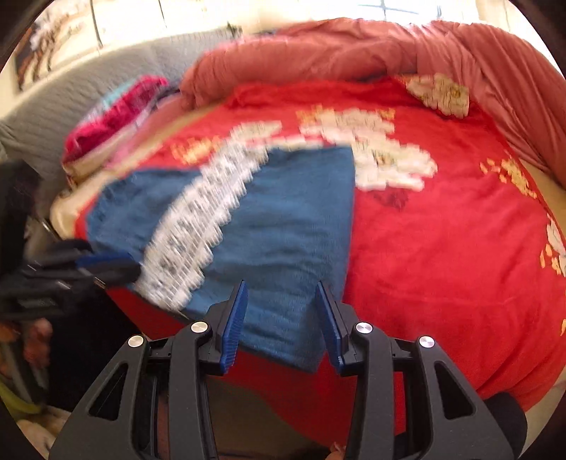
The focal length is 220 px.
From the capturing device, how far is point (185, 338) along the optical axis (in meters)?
0.07

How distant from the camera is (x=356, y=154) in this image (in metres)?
0.27

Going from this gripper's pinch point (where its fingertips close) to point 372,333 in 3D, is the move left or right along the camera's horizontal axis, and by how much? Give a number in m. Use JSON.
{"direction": "right", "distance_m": 0.032}

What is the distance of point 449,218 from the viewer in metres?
0.16

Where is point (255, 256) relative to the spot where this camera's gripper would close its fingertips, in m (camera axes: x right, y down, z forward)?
(-0.020, -0.019, 0.026)

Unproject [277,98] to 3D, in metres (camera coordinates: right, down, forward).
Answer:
(-0.012, -0.381, 0.534)

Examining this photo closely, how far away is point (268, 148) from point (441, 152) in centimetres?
26.2

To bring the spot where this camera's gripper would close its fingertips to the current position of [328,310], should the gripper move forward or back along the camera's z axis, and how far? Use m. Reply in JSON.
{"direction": "back", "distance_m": 0.041}

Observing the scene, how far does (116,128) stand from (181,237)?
2.605 feet

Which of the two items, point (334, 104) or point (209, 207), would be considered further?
point (334, 104)

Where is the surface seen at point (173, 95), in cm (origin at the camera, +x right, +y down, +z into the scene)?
(-60.5, -76.8, 92.5)

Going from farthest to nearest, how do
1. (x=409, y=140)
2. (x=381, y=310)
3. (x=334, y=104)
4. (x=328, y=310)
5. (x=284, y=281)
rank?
(x=334, y=104) → (x=409, y=140) → (x=284, y=281) → (x=381, y=310) → (x=328, y=310)

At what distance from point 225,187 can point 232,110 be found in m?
0.51

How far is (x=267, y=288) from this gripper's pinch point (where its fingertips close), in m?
0.01

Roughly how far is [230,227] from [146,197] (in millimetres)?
151

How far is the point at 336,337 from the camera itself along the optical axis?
2.75 inches

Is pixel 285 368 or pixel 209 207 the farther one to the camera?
pixel 209 207

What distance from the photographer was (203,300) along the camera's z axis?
0.464 feet

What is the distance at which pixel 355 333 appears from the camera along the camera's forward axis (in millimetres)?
71

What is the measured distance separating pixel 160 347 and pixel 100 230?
237 millimetres

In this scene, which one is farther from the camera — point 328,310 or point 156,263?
point 156,263

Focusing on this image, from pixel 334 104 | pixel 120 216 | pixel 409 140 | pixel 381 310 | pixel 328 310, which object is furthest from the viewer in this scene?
pixel 334 104

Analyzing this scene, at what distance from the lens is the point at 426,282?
0.403ft

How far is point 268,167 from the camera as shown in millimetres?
236

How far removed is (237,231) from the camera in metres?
0.17

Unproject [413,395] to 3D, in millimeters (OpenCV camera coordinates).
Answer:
(44, 54, 47)

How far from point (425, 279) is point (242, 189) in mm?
181
